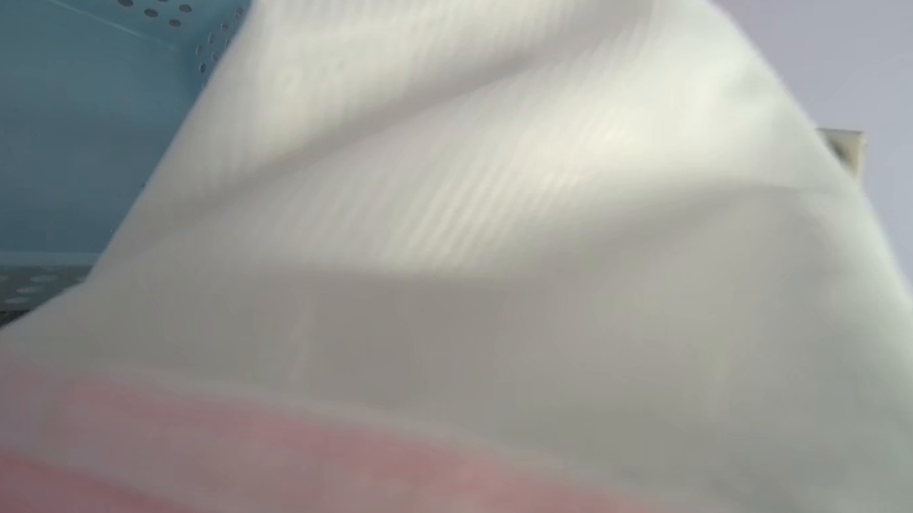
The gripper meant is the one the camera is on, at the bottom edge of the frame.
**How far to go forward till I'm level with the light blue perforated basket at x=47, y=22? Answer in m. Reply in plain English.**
Measured along the approach axis, the fingertips are short of the light blue perforated basket at x=47, y=22 by 0.242 meters.

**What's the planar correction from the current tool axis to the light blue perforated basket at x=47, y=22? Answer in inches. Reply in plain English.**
In the gripper's frame, pointing the fingers straight at the light blue perforated basket at x=47, y=22 calls for a shift of 11.0 inches to the left and 3.0 inches up.

